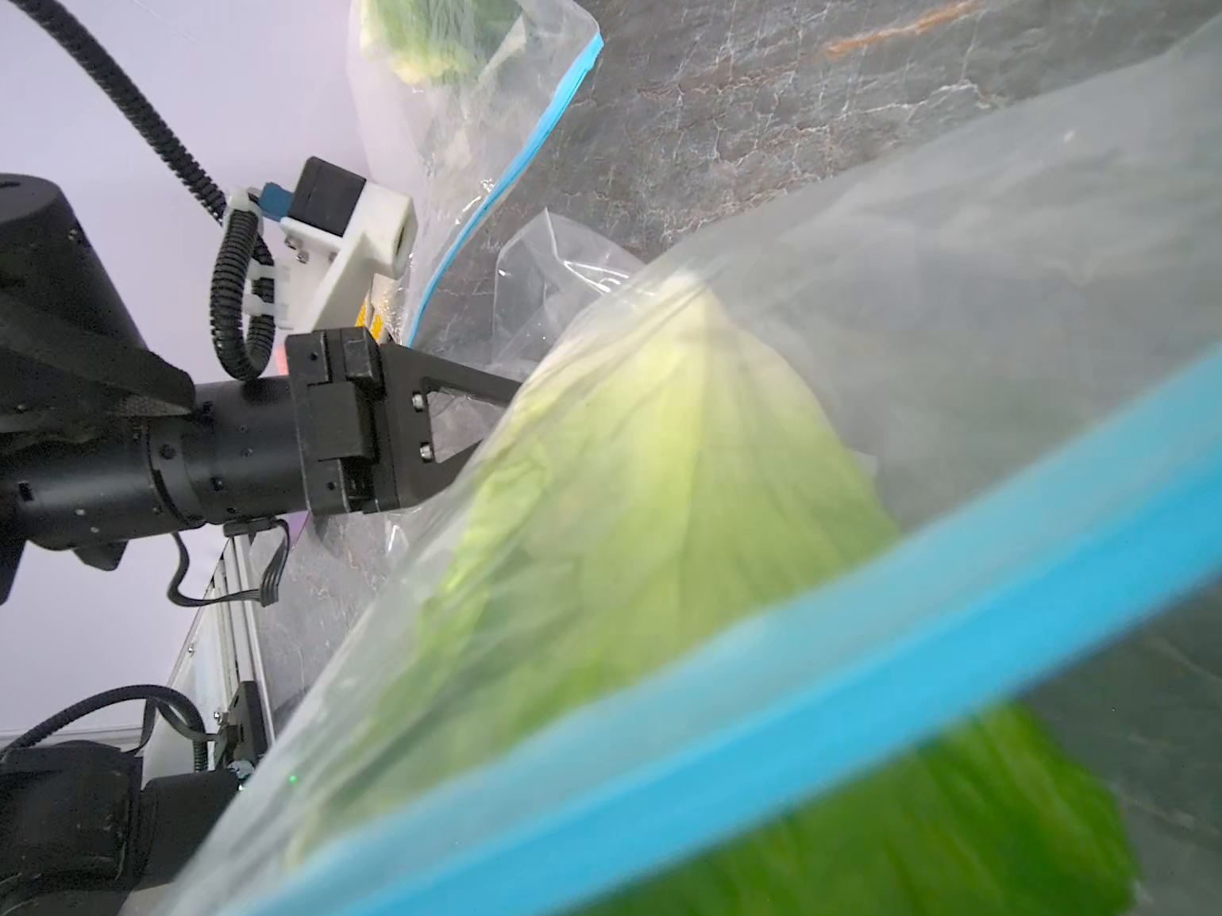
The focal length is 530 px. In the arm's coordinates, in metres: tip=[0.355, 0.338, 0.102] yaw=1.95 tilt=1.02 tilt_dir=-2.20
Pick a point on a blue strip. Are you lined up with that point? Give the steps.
Blue strip: pixel (580, 67)
Spot straight below the gripper: (813, 729)
Error right in the image ~ -0.058 m
Error up in the image ~ 0.255 m
Image right, in the arm's axes = (cos(yaw), sin(yaw)) = (cos(1.95), sin(1.95)) = (-0.370, 0.929)
Image up, in the arm's axes = (-sin(yaw), cos(yaw)) = (-0.929, -0.370)
Move = error right * image right + error up * image up = -0.058 * (-0.370, 0.929) + 0.255 * (-0.929, -0.370) = (-0.215, -0.148) m
Target = tip + move = (0.355, 0.338) + (-0.215, -0.148) = (0.140, 0.190) m
Length of the move = sqrt((-0.215)**2 + (-0.148)**2) = 0.261 m
Lined up (within 0.02 m)? 0.261 >= 0.02, so no
